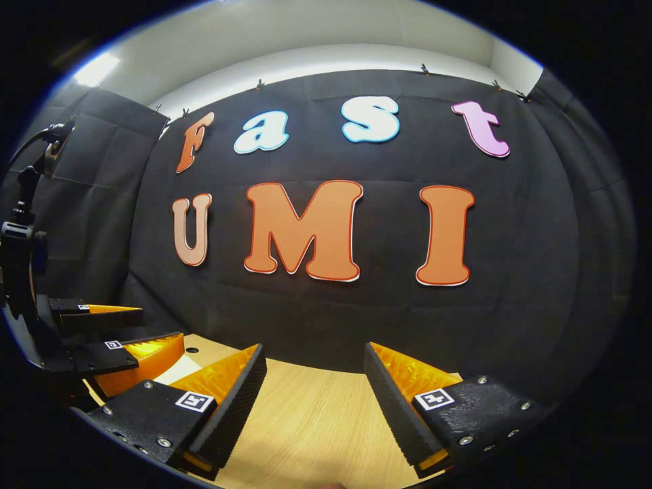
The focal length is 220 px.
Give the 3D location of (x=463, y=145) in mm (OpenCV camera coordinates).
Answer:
(421, -341, 504)

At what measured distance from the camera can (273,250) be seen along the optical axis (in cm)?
64.8

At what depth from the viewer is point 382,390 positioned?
0.093 meters

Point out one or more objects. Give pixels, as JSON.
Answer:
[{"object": "desk", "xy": [309, 422]}]

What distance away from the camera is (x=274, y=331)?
651 millimetres

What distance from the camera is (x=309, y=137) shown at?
0.629m

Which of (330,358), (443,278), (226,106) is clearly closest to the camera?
(443,278)

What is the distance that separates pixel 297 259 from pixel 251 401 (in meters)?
0.534

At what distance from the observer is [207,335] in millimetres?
729

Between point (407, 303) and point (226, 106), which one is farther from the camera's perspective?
point (226, 106)

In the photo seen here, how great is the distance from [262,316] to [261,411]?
1.162ft

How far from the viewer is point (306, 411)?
15.39 inches

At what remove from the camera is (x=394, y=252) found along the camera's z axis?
560 mm

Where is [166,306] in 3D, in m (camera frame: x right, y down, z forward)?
(-0.747, 0.327, 0.790)

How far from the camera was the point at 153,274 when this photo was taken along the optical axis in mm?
804

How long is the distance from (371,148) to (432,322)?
1.941 ft

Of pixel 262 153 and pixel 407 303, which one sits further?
pixel 262 153

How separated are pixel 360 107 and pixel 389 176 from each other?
30.7 cm
